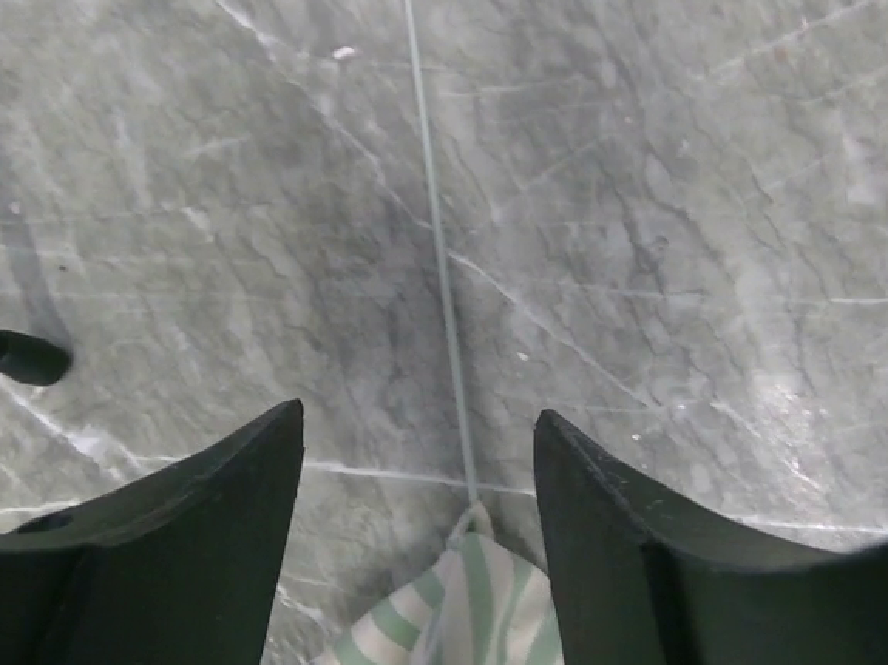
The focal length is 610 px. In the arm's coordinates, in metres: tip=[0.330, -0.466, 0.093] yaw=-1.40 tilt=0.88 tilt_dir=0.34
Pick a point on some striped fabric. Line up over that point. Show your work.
Striped fabric: pixel (464, 642)
Going straight down, the gripper lands at: (469, 395)
Gap right in the picture ≈ 0.007 m
Gap up in the picture ≈ -0.069 m
Picture right, in the arm's axes = (cos(yaw), sin(yaw)) = (cos(-1.40), sin(-1.40)) = (0.170, -0.985)
Picture up, in the arm's axes = (-sin(yaw), cos(yaw)) = (0.985, 0.170)
Move = gap right · picture right + gap up · picture up = 0.007 · (0.170, -0.985) + (-0.069) · (0.985, 0.170) = (-0.067, -0.019) m
New position = tip + move = (0.330, -0.466) + (-0.067, -0.019) = (0.263, -0.485) m
Distance to move = √((-0.067)² + (-0.019)²) = 0.070 m
Lined up to begin with (within 0.02 m)? 0.070 ≥ 0.02, so no
